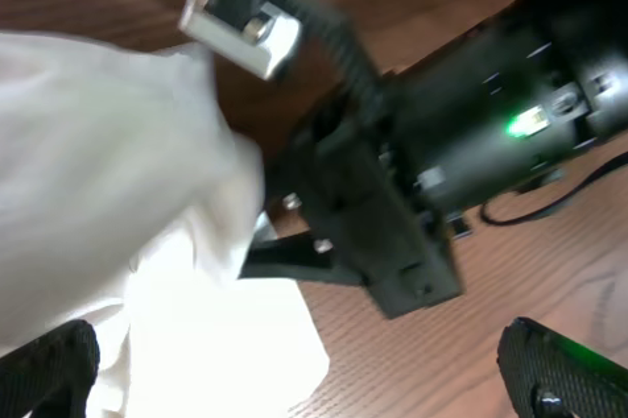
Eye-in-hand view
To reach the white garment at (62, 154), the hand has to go left.
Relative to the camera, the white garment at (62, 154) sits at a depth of 185 millimetres.
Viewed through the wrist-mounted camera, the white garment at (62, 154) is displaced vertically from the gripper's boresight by 5 millimetres up.
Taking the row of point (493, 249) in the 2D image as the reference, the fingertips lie below it.
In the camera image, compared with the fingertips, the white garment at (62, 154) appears higher.
